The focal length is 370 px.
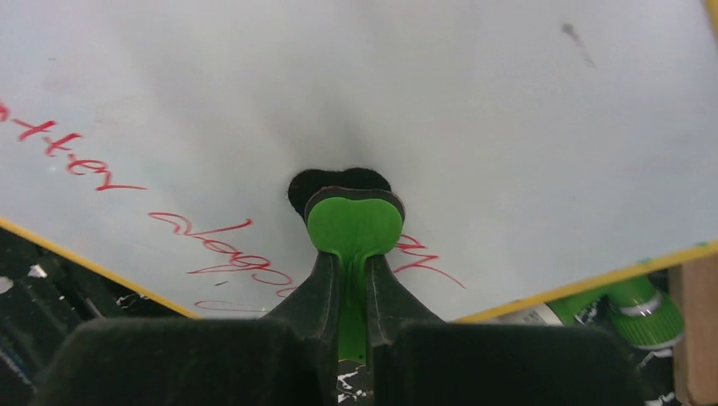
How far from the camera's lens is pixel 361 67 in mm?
108

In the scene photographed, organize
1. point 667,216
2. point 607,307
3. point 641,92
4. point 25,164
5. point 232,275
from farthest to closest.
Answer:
point 607,307 → point 232,275 → point 25,164 → point 667,216 → point 641,92

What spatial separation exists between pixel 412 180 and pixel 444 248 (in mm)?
39

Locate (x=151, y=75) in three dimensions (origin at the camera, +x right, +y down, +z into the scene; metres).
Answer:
(-0.067, -0.042, 0.117)

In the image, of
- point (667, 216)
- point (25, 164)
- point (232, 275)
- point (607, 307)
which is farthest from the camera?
point (607, 307)

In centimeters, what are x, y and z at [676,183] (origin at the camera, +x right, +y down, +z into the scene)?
(10.6, -0.8, 12.1)

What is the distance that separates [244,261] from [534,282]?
0.452 feet

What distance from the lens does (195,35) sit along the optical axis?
0.107 meters

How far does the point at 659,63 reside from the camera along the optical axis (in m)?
0.098

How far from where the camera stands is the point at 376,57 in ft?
0.346

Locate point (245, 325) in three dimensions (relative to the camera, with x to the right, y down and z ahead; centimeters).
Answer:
(-1.1, 1.1, 3.4)

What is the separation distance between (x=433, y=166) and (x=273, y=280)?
109 millimetres

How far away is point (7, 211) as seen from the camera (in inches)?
6.99

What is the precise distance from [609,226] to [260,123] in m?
0.132

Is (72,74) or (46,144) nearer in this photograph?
(72,74)

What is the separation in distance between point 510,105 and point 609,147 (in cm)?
3.6

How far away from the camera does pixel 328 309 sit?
0.274 ft

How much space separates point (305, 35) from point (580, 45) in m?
0.075

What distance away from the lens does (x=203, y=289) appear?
0.209 meters

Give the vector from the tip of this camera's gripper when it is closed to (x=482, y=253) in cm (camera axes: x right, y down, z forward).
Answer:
(5.9, 0.2, 0.4)

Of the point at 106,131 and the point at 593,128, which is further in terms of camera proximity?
the point at 106,131

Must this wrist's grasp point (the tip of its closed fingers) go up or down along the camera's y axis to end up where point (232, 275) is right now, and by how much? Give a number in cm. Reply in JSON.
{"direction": "down", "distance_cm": 1.9}

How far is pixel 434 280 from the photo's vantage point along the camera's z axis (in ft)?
0.559

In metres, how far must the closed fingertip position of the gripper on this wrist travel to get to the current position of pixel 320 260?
0.030

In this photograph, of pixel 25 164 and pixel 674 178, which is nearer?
pixel 674 178

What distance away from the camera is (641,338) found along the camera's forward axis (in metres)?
0.240

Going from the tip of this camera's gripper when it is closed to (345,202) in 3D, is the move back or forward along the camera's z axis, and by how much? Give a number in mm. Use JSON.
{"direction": "back", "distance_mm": 29}
